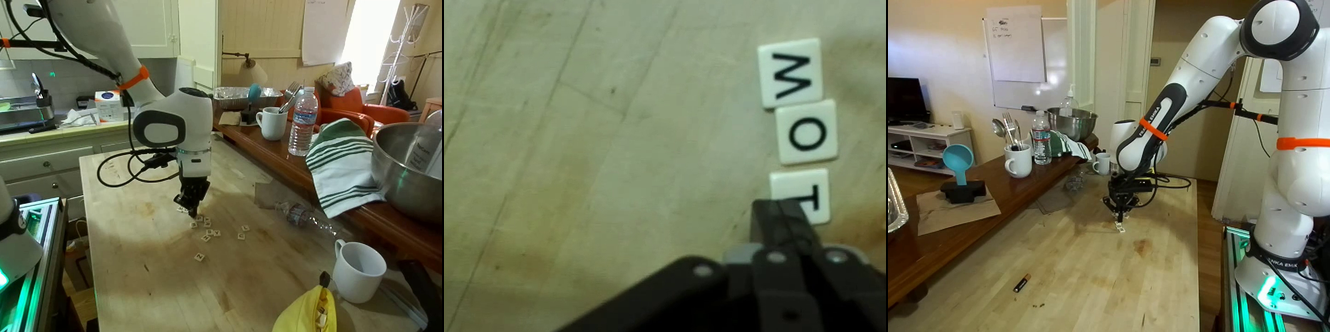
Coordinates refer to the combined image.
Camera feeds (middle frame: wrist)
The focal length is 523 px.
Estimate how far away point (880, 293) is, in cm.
10.4
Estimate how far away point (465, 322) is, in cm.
18.7
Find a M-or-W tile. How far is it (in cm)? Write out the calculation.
Pixel: (791, 74)
Endpoints: (788, 41), (794, 104)
Apparent size = √((794 - 788)² + (104 - 41)²) = 63 px
Physical size ≈ 1.9 cm
Distance from the camera = focal length × physical size / apparent size = 523 × 1.9 / 63 = 15.8 cm
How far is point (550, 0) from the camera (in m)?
0.154
